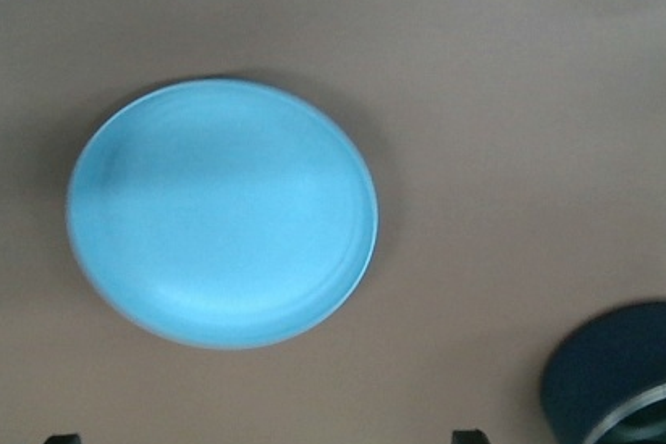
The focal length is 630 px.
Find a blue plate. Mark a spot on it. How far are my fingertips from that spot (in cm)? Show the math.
Where the fingertips would meet: at (269, 439), depth ≈ 16.4 cm
Blue plate: at (222, 210), depth ≈ 42.2 cm
Forward = object depth - fingertip depth = 42.2 - 16.4 = 25.8 cm
Right of the fingertips ≈ -4.9 cm
Down from the fingertips ≈ -6.1 cm
Distance = √(forward² + right² + down²) = √(25.8² + (-4.9)² + (-6.1)²) = 27.0 cm
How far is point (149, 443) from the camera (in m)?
0.532
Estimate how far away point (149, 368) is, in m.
0.492
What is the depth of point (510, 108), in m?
0.394
